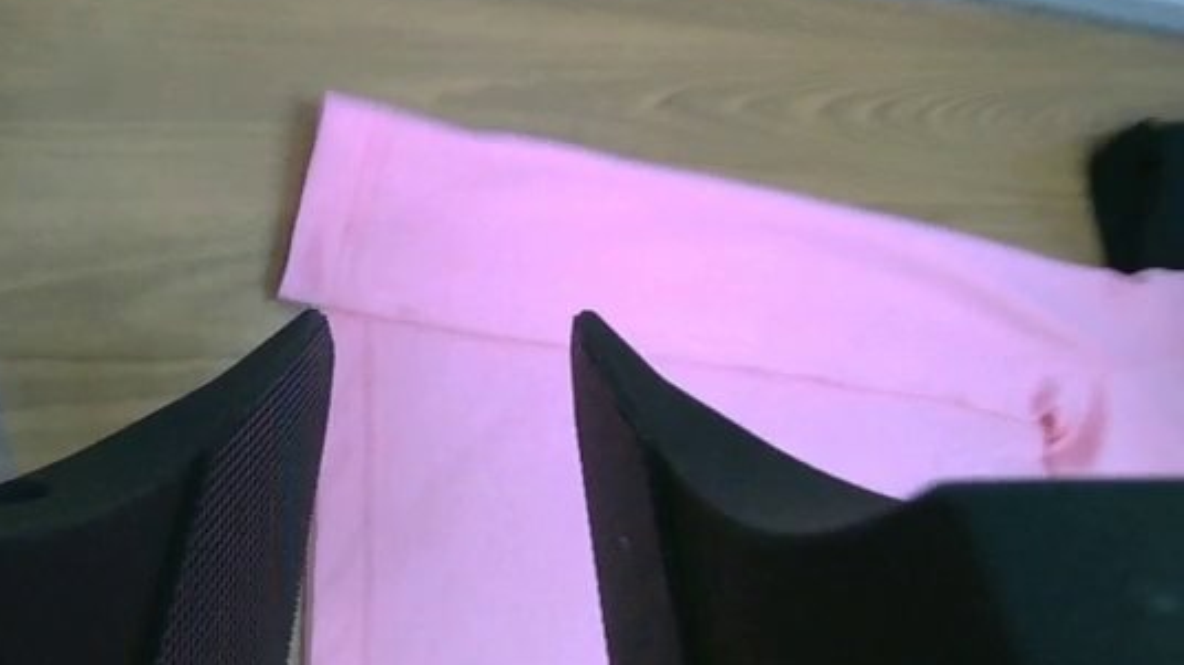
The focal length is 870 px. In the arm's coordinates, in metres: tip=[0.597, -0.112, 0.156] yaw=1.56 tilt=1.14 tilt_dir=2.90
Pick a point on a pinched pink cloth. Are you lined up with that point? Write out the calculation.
Pinched pink cloth: pixel (906, 356)
Where the gripper would land if lowered vertically: (257, 359)
Error right in the picture ≈ 0.313 m
Error up in the picture ≈ 0.004 m
Picture right, in the arm's axes = (cos(yaw), sin(yaw)) = (cos(1.56), sin(1.56)) = (0.011, 1.000)
Picture up, in the arm's axes = (-sin(yaw), cos(yaw)) = (-1.000, 0.011)
Move = error right × picture right + error up × picture up = 0.313 × (0.011, 1.000) + 0.004 × (-1.000, 0.011) = (-0.001, 0.313) m
New position = tip + move = (0.597, -0.112) + (-0.001, 0.313) = (0.596, 0.201) m
Distance to move = √((-0.001)² + 0.313²) = 0.313 m
Lined up (within 0.02 m)? 0.313 ≥ 0.02, so no
